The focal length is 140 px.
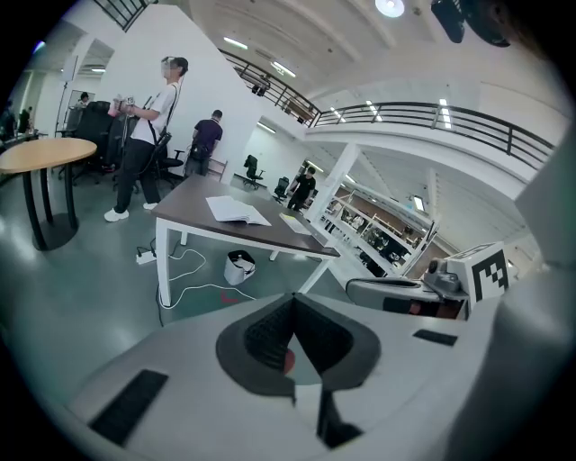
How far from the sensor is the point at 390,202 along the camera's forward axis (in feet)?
6.214

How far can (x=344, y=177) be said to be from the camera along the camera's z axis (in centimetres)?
282.2

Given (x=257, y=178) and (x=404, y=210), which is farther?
(x=257, y=178)

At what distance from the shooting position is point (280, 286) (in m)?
1.514

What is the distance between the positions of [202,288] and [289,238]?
90.3 cm

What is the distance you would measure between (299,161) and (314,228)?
566.0cm

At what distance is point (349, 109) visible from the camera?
2.866 m

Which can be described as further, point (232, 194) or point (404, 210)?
point (404, 210)

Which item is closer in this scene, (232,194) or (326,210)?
(232,194)

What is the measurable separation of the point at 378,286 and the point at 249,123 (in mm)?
3398

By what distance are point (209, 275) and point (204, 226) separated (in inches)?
34.31

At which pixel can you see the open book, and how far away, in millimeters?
[237,212], 734 millimeters

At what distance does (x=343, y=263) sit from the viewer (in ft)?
8.535

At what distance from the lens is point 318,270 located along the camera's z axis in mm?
1169

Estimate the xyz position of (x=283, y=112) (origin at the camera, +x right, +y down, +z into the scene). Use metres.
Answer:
(-0.224, -3.811, 3.677)

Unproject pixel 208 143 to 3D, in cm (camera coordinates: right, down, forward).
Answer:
(-142.6, -149.3, 194.5)

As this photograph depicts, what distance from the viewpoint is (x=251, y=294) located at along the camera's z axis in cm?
123.5

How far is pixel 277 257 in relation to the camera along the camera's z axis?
2.032 meters
